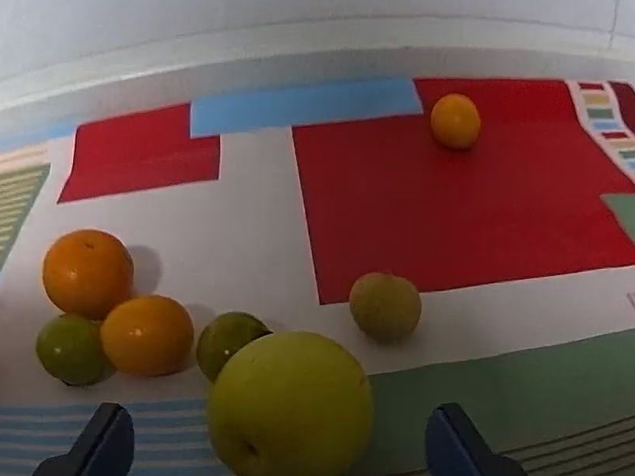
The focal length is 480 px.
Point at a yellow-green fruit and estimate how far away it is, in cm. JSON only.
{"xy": [292, 400], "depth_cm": 12.3}
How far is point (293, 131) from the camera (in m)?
0.30
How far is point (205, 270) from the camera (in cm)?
22.4
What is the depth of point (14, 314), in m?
0.21
